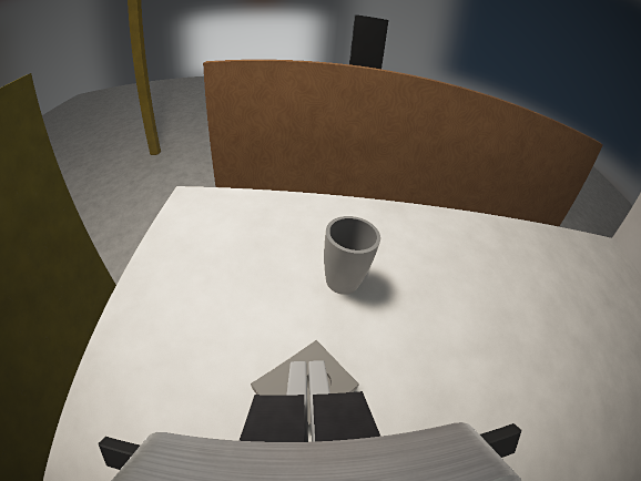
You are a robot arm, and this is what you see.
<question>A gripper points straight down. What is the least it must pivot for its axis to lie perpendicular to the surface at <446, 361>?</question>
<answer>About 0°.</answer>
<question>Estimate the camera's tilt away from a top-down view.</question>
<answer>About 48°.</answer>
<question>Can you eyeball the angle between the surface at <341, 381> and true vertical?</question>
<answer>About 90°.</answer>
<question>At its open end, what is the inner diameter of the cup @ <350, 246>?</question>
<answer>About 4.6cm.</answer>
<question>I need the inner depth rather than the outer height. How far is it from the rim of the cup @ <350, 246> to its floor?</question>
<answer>About 6.7cm.</answer>
